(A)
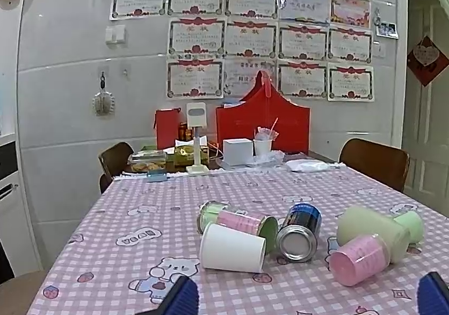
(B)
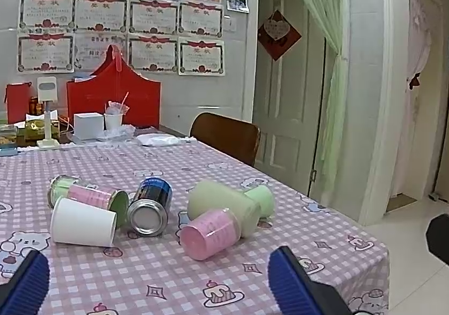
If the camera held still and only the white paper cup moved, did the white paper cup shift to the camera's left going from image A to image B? yes
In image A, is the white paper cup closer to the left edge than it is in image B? no
